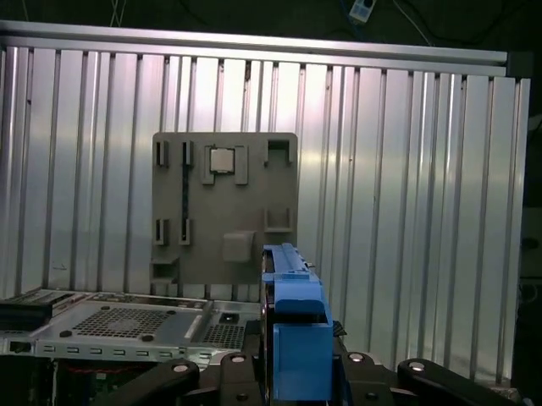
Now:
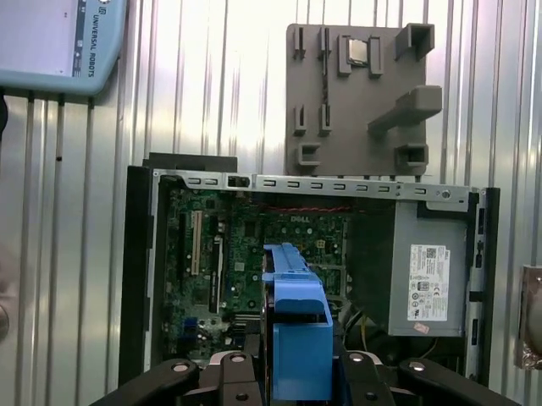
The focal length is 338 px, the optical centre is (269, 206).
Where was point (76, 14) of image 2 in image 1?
out of view
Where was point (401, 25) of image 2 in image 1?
[271, 128]
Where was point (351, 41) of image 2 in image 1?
[214, 151]
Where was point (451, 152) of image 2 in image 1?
[327, 259]
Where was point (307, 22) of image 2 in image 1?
[174, 129]
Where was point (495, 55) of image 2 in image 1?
[377, 155]
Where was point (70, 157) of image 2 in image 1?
out of view
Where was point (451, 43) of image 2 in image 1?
[328, 144]
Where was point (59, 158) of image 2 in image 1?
out of view
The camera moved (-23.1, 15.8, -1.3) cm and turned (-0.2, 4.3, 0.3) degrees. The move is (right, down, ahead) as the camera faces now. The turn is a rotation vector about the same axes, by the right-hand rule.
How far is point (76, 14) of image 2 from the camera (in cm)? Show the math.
Same point in image 1: out of view, so can't triangulate
Estimated depth ≈ 43.1 cm
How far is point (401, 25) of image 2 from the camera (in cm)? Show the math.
Same point in image 1: (271, 128)
Lens distortion: small
Corrected for the turn = (271, 128) rotated by (0.2, -4.3, -0.3) degrees = (245, 127)
Shift in x = 245 − 401 = -156 px
Pixels from centre = 245 − 269 = -24 px
Depth = (focal length × move right − pixels from centre × move ahead) ÷ shift = (338 × (-23.1) − (-24) × (-1.3)) ÷ (-156) = (-7807.8 − 31.2) ÷ (-156) = -7839 ÷ (-156) = 50.2 cm
